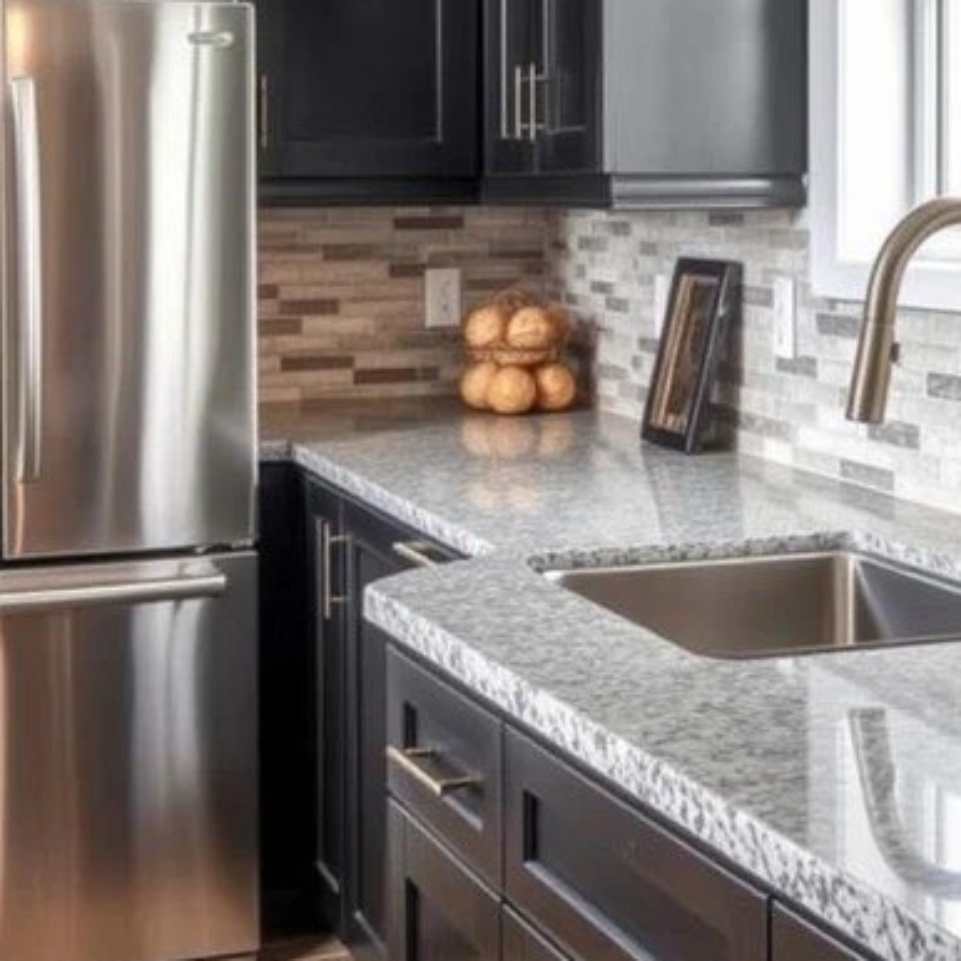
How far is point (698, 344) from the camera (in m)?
3.488
